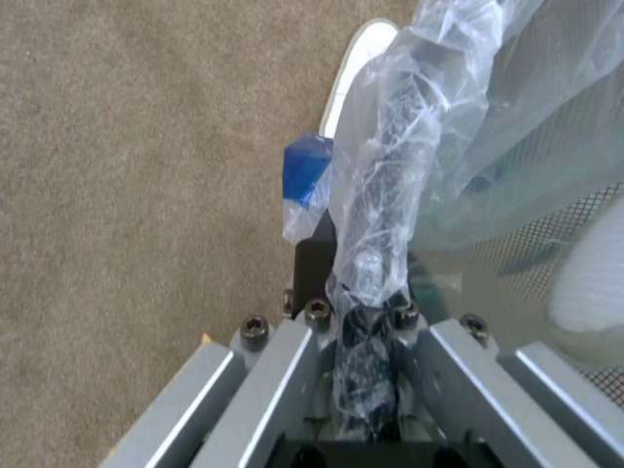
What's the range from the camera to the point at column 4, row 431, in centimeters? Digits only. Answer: 26.6
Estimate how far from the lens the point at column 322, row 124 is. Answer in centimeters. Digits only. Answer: 43.8
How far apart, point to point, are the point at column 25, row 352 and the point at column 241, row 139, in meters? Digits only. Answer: 0.264
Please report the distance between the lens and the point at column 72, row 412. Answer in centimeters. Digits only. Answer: 28.6
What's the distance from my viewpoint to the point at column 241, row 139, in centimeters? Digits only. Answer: 39.3
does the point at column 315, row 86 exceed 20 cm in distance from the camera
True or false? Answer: true
